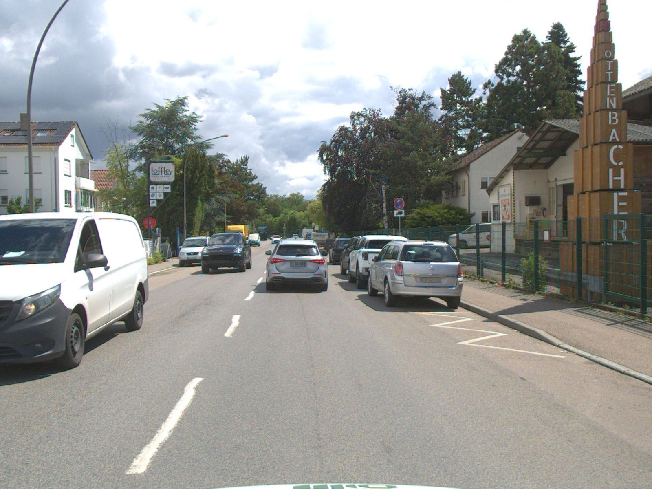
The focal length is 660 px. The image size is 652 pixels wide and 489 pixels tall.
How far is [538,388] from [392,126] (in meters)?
55.6

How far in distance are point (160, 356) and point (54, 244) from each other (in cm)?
284

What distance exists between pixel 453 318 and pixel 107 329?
22.2ft

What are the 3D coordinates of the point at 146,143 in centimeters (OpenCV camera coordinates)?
(-1710, -921, 6231)

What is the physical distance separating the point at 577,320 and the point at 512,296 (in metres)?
4.49

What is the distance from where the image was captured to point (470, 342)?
33.1 ft

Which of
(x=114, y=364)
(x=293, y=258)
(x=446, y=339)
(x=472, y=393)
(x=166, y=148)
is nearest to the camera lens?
(x=472, y=393)

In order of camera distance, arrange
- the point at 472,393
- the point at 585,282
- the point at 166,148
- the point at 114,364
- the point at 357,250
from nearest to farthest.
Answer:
the point at 472,393, the point at 114,364, the point at 585,282, the point at 357,250, the point at 166,148

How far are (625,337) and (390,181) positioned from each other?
53.5 metres

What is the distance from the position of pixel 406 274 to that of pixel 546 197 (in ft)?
91.7

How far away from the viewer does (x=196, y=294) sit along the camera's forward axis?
17815 millimetres

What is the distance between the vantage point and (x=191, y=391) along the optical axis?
263 inches

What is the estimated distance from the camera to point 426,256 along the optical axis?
15436 mm

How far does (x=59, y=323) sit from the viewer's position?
7.67 metres

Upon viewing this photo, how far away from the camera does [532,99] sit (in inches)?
2992

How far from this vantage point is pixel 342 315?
13.3 m

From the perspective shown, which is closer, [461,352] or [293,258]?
[461,352]

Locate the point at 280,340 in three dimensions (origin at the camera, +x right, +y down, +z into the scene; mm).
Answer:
(-682, 1379, 9951)

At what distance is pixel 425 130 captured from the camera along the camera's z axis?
60504mm

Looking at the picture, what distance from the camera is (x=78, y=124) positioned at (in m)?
64.0

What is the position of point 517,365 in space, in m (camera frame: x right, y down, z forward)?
(2.38, 1.44, 8.26)

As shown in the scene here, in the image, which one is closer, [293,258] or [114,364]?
[114,364]

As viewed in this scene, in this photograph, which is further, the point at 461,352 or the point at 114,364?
the point at 461,352
